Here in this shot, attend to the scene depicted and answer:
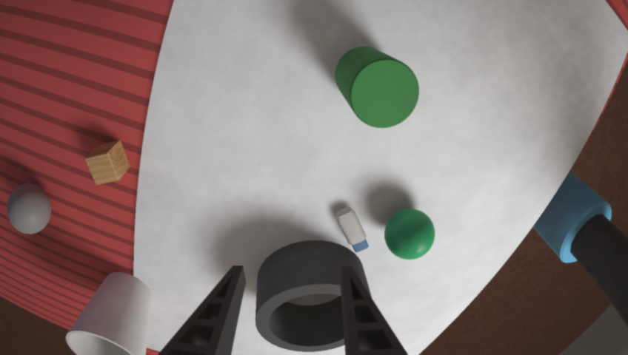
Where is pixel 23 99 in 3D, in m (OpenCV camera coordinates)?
(-0.226, -0.061, 0.175)

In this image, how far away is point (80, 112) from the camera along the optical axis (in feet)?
0.619

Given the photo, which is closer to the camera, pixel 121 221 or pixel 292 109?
pixel 292 109

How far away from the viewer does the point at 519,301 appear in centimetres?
204.5

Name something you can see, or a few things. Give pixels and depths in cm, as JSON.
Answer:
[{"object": "ball", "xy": [409, 234], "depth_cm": 22.1}, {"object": "cylinder", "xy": [377, 86], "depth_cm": 15.2}, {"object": "block", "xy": [107, 162], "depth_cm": 18.8}, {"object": "plug", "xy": [352, 228], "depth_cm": 24.5}, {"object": "cup", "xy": [114, 319], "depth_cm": 21.3}]

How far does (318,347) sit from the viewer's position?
10.33 inches

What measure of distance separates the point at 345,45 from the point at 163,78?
11.7 centimetres

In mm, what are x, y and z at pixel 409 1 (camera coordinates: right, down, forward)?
(59, -109, 175)

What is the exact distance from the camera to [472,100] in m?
0.211

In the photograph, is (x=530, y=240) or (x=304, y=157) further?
(x=530, y=240)

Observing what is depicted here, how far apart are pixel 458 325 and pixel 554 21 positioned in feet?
7.902

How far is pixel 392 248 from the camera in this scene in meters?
0.233

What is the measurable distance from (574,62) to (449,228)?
186 millimetres

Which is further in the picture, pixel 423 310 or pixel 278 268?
pixel 423 310

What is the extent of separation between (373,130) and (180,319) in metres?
0.274

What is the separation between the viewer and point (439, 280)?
305 millimetres

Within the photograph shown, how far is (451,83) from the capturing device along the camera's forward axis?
20.3 cm

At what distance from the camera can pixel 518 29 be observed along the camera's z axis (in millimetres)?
185
